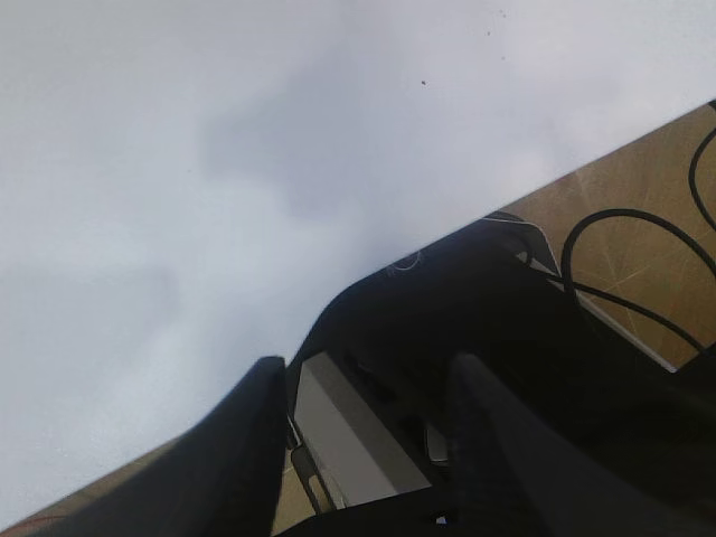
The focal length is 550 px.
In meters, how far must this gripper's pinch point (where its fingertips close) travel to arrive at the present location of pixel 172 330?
0.131

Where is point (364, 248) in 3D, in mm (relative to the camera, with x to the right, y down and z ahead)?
(2, -1, 243)

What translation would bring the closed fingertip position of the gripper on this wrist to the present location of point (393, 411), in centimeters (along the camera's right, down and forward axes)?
(3.3, 13.2, 44.5)

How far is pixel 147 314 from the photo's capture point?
0.735 feet

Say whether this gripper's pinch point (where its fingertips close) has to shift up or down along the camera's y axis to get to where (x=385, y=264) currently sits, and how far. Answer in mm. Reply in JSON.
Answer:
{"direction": "up", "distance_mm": 26}

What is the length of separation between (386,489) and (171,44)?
404 mm

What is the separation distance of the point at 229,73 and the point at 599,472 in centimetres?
20.9

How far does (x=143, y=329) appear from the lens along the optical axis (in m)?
0.224

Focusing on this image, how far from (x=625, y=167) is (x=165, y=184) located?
3.302 ft

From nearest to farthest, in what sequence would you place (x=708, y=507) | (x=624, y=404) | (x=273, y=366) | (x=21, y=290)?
(x=273, y=366)
(x=21, y=290)
(x=708, y=507)
(x=624, y=404)

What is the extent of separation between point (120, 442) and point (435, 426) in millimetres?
362

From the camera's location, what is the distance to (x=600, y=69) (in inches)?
10.67

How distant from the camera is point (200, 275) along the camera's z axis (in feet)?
0.750

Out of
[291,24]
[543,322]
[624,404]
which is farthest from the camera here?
[543,322]

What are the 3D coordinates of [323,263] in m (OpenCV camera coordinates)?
(-0.015, 0.005, 0.239)

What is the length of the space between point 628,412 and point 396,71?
0.330 metres

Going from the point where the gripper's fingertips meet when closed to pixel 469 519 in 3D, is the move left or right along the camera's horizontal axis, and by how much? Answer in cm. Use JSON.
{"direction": "right", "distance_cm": 1.8}

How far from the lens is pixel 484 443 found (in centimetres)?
8.9

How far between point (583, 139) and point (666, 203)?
93.9 cm

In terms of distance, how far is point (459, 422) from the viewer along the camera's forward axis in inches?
4.15

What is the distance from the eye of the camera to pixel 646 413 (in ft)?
1.369

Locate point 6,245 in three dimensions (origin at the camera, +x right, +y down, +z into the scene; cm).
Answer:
(-13.6, -0.2, 21.5)

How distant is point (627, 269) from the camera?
1038 millimetres

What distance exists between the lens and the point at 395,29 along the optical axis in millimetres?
249

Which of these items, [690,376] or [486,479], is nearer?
[486,479]

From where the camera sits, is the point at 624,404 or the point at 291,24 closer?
the point at 291,24
